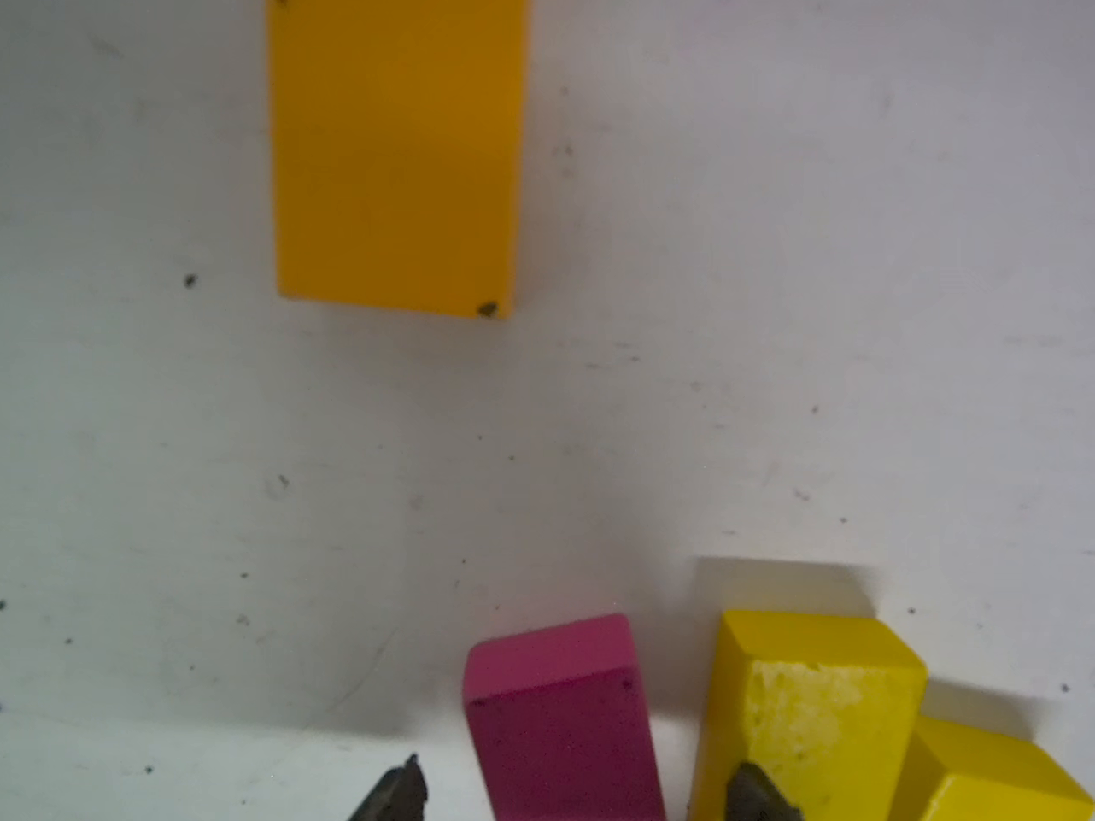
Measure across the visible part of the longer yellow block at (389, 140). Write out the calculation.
Real span ≈ 2.9 cm
Edges: (272, 140), (519, 140)
Span in the image = 519 - 272 = 247 px
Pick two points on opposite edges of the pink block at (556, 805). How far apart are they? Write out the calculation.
Real span ≈ 2.8 cm
Edges: (496, 818), (658, 784)
Span in the image = √((658 - 496)² + (818 - 784)²) = 166 px
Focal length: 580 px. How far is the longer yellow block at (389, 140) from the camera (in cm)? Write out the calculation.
Depth = focal length · real span / span in the image = 580 · 2.9 / 247 = 6.8 cm
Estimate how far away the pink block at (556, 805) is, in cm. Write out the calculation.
Depth = focal length · real span / span in the image = 580 · 2.8 / 166 = 9.8 cm
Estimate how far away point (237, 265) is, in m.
0.085
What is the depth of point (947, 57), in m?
0.079
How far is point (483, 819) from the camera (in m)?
0.116
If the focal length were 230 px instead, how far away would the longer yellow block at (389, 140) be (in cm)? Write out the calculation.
Depth = focal length · real span / span in the image = 230 · 2.9 / 247 = 2.7 cm
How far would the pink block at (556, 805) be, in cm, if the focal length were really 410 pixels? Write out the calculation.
Depth = focal length · real span / span in the image = 410 · 2.8 / 166 = 6.9 cm
